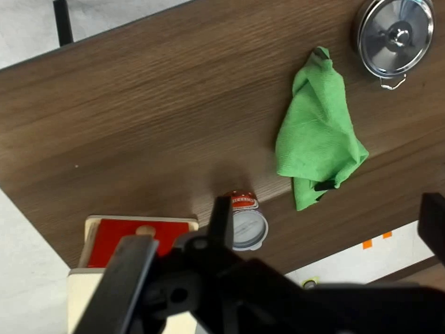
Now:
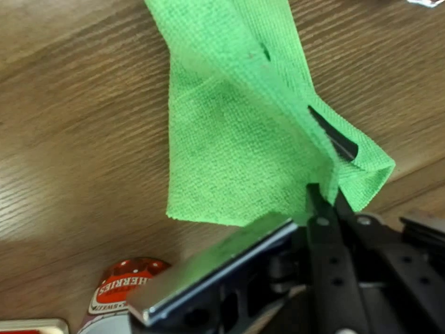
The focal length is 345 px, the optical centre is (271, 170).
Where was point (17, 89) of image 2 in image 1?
[209, 106]
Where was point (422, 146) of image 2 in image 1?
[381, 144]
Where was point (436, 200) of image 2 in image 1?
[385, 172]
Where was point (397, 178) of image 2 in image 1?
[367, 159]
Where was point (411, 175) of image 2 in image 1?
[374, 158]
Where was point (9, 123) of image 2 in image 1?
[200, 120]
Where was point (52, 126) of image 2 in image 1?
[218, 123]
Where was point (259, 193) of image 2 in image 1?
[310, 162]
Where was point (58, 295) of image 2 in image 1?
[195, 206]
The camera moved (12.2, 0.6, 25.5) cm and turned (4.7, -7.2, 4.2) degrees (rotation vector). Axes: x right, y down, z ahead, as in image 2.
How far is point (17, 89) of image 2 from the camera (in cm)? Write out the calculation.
In image 1: (209, 106)
Lens distortion: small
Without the rotation = (209, 106) rotated by (-4.7, 7.2, -4.2) degrees = (250, 139)
Shift in x = 250 - 17 = 233 px
Pixels from centre = 250 - 271 = -21 px
Depth = (focal length * move right - pixels from centre * move ahead) / shift = (345 * 12.2 - (-21) * 25.5) / 233 = (4209 - (-535.5)) / 233 = 4744.5 / 233 = 20.4 cm
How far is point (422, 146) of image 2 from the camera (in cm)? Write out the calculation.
In image 1: (381, 144)
Lens distortion: small
Without the rotation = (381, 144) rotated by (-4.7, 7.2, -4.2) degrees = (429, 162)
Shift in y = 162 - 146 = 16 px
Pixels from centre = 162 - 170 = -8 px
Depth = (focal length * move down - pixels from centre * move ahead) / shift = (345 * 0.6 - (-8) * 25.5) / 16 = (207 - (-204)) / 16 = 411 / 16 = 25.7 cm
